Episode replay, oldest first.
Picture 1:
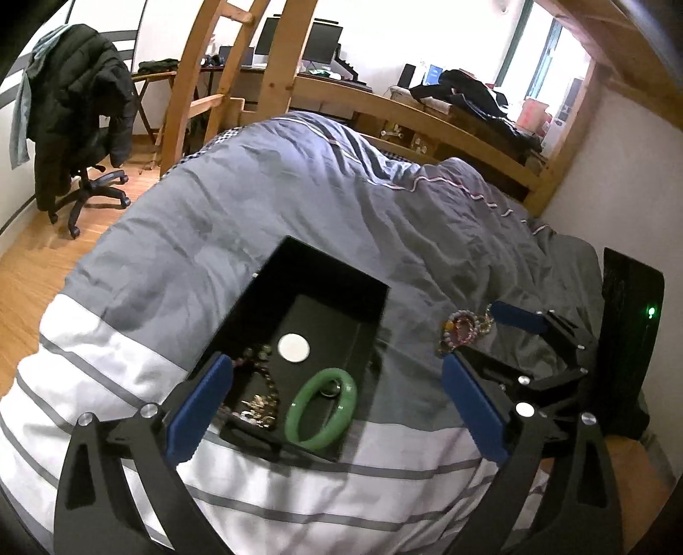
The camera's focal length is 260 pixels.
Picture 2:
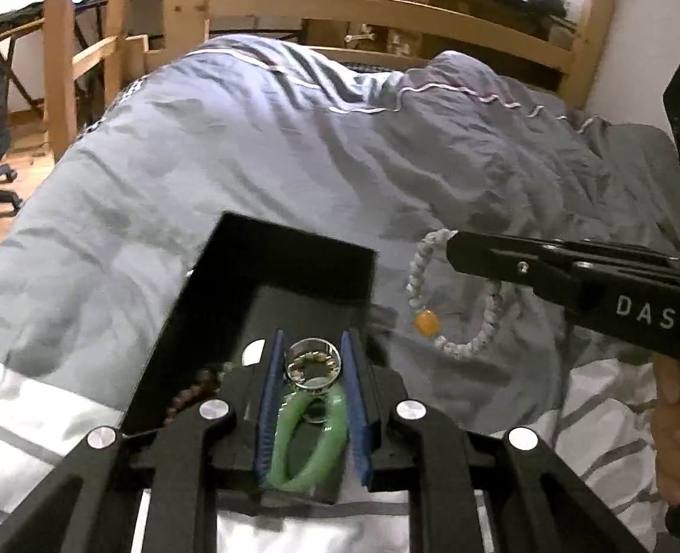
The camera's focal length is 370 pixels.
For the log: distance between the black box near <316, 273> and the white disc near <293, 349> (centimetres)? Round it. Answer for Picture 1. That's roughly 8 centimeters.
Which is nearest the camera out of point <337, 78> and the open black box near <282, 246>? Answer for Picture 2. I'd say the open black box near <282, 246>.
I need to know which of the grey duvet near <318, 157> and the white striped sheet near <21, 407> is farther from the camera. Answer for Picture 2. The grey duvet sits farther back.
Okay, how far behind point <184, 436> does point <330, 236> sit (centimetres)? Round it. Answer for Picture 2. By about 27 centimeters.
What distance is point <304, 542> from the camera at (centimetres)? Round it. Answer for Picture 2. About 18 centimeters.
